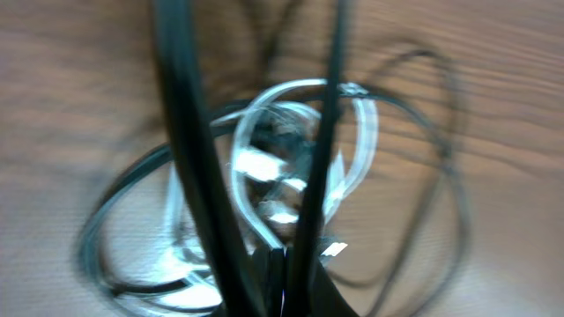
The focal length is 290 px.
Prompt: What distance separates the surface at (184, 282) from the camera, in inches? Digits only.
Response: 7

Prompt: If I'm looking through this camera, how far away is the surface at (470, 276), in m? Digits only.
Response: 0.27

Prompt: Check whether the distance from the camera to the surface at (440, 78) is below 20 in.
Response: Yes

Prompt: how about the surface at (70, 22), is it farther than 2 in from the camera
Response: Yes

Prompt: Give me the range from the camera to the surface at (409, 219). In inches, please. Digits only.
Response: 9

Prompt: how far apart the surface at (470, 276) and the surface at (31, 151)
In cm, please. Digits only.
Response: 35

